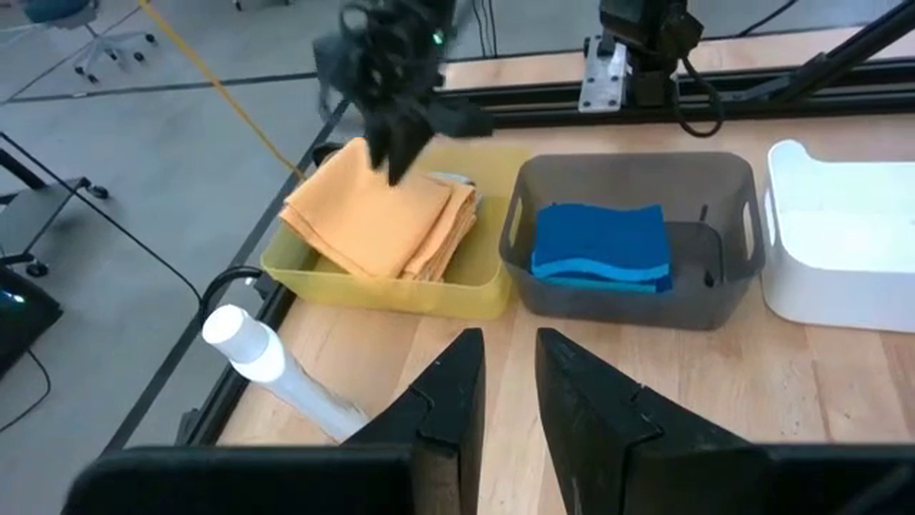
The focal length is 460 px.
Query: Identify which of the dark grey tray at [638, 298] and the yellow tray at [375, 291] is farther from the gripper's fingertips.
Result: The yellow tray
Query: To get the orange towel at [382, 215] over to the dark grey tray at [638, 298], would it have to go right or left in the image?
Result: Right
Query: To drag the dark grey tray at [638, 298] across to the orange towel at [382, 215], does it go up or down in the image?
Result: Up
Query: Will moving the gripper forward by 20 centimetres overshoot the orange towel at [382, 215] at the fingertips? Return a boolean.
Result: False
